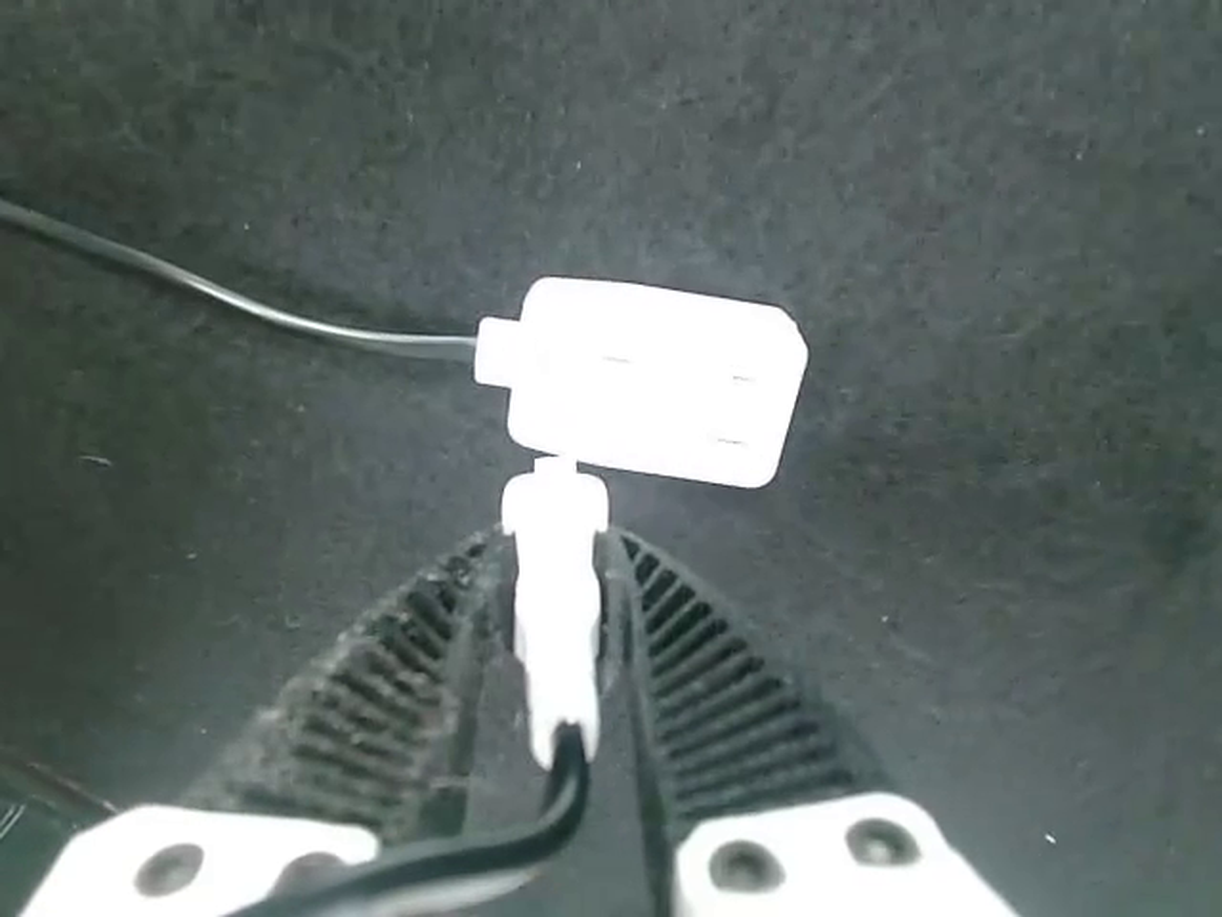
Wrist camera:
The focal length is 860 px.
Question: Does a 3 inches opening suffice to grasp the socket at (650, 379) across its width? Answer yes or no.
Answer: Yes

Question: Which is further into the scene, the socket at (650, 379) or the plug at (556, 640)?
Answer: socket

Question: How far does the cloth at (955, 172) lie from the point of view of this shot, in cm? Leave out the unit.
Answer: 15.0

